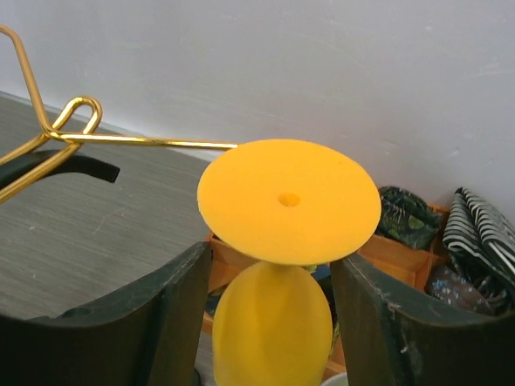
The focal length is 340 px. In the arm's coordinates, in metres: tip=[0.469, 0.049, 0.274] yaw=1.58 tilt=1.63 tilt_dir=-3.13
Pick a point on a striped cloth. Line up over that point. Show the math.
Striped cloth: at (485, 247)
Where the gripper would land: (269, 249)
Offset right in the image ≈ 0.237 m
Offset up in the image ≈ 0.121 m
Image right, in the arm's axes = (cos(yaw), sin(yaw)) = (cos(1.58), sin(1.58)) = (-0.009, 1.000)
Image up, in the arm's axes = (-sin(yaw), cos(yaw)) = (-1.000, -0.009)
Move = offset right × image right + offset up × image up = 0.237 × (-0.009, 1.000) + 0.121 × (-1.000, -0.009) = (-0.123, 0.236) m
Target = tip + move = (0.469, 0.049) + (-0.123, 0.236) = (0.346, 0.285) m
Length of the move = √((-0.123)² + 0.236²) = 0.266 m
Already lined up (within 0.02 m)? 0.266 ≥ 0.02, so no
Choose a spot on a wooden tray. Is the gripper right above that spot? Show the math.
Wooden tray: at (404, 263)
Where the gripper would land: (269, 249)
Offset right in the image ≈ 0.193 m
Offset up in the image ≈ 0.157 m (measured parallel to the ground, though from here the point appears below the landing spot)
Image right, in the arm's axes = (cos(yaw), sin(yaw)) = (cos(1.58), sin(1.58)) = (-0.009, 1.000)
Image up, in the arm's axes = (-sin(yaw), cos(yaw)) = (-1.000, -0.009)
Move = offset right × image right + offset up × image up = 0.193 × (-0.009, 1.000) + 0.157 × (-1.000, -0.009) = (-0.159, 0.192) m
Target = tip + move = (0.469, 0.049) + (-0.159, 0.192) = (0.310, 0.241) m
Length of the move = √((-0.159)² + 0.192²) = 0.249 m
Lined up (within 0.02 m)? 0.249 ≥ 0.02, so no
